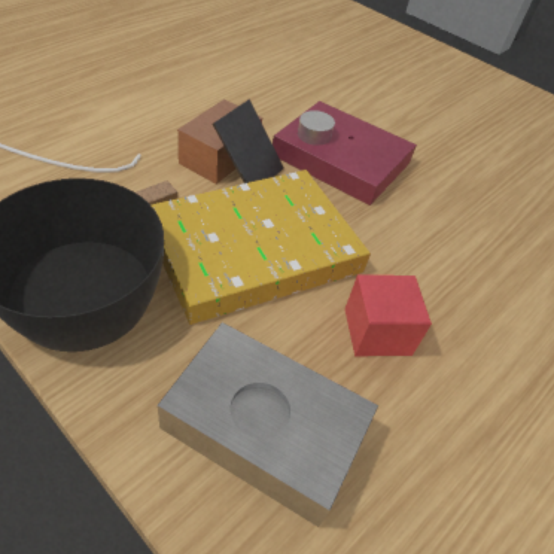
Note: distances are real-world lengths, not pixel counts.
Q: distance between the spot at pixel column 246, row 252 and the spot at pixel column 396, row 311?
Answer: 13 cm
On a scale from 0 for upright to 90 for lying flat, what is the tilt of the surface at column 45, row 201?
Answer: 8 degrees
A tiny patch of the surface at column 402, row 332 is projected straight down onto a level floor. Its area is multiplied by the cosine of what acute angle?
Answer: 90 degrees
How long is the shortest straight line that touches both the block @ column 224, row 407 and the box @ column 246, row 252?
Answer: 3 cm
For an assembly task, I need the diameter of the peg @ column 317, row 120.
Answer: 4 cm
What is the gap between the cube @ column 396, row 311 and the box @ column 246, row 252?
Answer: 3 cm
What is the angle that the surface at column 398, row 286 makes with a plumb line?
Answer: 90 degrees
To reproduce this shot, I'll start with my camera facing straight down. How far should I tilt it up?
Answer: 41 degrees
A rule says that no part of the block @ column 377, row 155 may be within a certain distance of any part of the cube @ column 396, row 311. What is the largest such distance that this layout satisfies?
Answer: 13 cm
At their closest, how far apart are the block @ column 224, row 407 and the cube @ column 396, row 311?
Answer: 5 cm
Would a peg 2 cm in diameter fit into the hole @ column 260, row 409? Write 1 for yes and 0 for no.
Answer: 1
